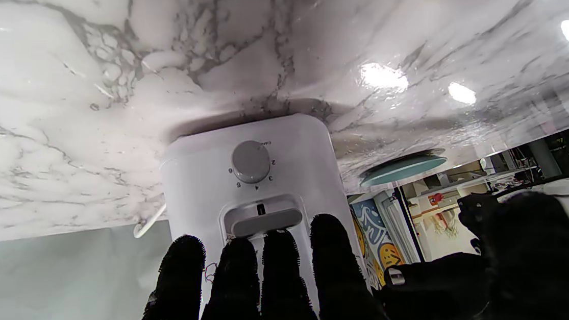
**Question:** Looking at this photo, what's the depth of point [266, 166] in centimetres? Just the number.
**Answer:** 18.3

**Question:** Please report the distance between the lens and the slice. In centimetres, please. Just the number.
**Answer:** no slice in this image

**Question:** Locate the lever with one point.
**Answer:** [267, 220]

